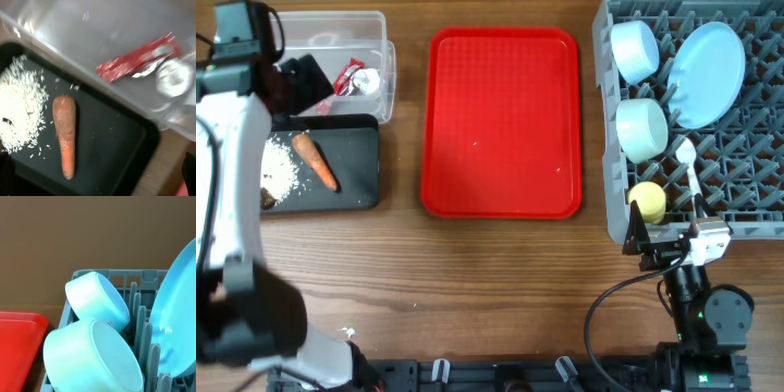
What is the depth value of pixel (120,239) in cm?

57.2 cm

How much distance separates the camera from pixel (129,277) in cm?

55.3 cm

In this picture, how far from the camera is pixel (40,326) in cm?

51.8 cm

